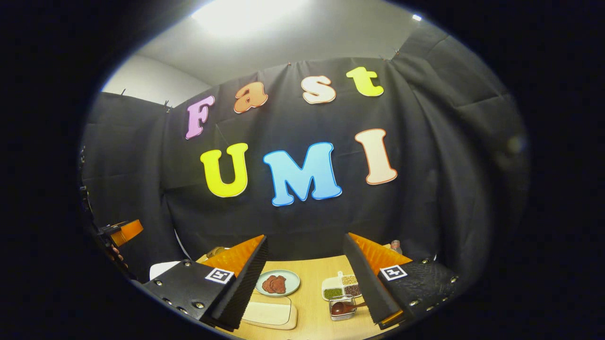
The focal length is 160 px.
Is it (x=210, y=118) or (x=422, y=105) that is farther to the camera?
(x=210, y=118)

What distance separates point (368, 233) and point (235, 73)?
2.703 m

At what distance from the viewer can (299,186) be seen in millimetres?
695

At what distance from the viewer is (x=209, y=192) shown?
2.412 feet

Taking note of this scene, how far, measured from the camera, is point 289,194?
700mm

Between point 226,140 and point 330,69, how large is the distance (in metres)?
0.779

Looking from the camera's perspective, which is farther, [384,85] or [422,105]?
[384,85]

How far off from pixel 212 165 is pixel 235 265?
805mm

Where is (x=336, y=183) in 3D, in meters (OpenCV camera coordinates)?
(0.149, 0.056, 0.680)

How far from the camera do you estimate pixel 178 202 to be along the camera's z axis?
28.27 inches

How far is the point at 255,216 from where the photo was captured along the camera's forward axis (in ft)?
2.350

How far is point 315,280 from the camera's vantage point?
466 mm

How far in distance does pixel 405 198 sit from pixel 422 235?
0.269 metres

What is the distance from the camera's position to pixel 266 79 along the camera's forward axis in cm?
74.2

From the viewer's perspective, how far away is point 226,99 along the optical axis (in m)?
0.751

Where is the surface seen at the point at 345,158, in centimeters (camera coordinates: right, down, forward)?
(19.4, -7.6, 67.8)

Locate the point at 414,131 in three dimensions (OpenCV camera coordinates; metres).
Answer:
(0.564, -0.239, 0.597)

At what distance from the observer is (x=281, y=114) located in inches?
28.26

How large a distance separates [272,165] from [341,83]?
2.122ft

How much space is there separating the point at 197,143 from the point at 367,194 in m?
0.987

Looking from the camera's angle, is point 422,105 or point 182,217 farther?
point 182,217
